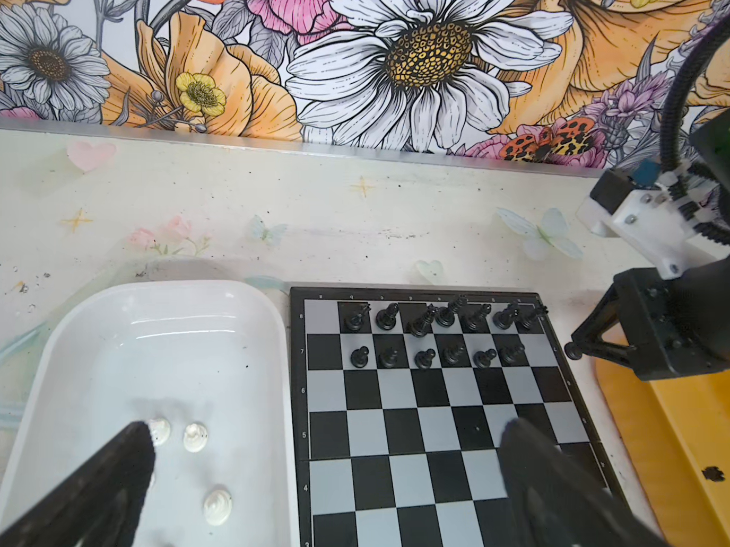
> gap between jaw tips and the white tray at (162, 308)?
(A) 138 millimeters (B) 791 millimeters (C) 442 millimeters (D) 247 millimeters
(D) 247 millimeters
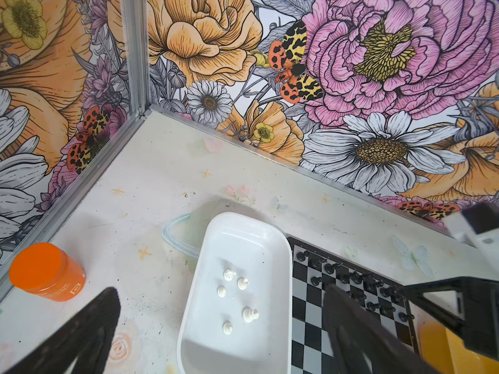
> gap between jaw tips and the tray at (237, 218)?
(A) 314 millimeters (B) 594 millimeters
(A) 314 millimeters
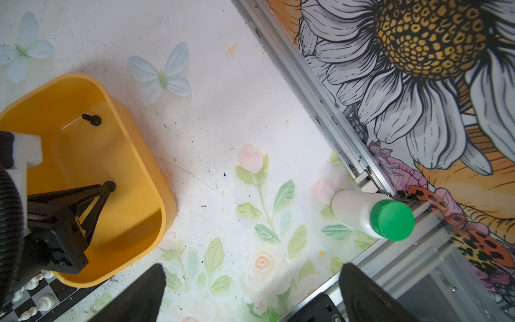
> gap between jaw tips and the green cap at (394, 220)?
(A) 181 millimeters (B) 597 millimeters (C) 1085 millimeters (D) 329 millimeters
(A) 181 millimeters
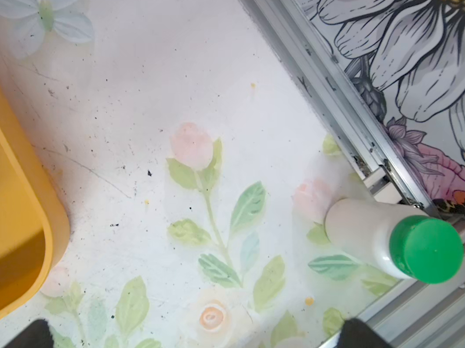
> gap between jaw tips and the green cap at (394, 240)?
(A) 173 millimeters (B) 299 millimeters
(A) 173 millimeters
